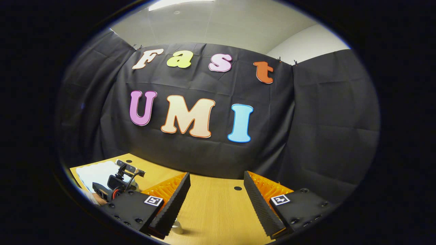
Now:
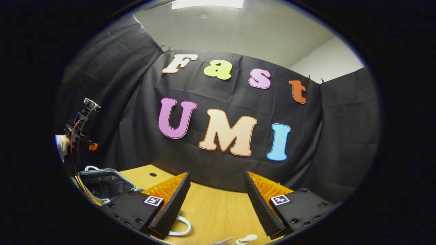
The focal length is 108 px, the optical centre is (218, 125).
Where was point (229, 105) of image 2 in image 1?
[188, 91]
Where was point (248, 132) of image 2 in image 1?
[206, 113]
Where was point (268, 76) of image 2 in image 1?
[229, 59]
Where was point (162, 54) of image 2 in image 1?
[134, 52]
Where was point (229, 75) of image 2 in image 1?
[189, 63]
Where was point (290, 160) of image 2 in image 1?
[255, 142]
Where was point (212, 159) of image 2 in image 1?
[175, 142]
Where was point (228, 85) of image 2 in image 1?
[188, 72]
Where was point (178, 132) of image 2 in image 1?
[144, 120]
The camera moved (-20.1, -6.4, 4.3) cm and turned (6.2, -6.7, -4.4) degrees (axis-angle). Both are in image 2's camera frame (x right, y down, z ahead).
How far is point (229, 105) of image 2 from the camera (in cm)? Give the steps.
Match in image 1: (188, 91)
Lens distortion: too large to triangulate
Depth by eye ≈ 76.1 cm
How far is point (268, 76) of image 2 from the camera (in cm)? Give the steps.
Match in image 1: (229, 59)
Lens distortion: too large to triangulate
Depth by eye ≈ 81.0 cm
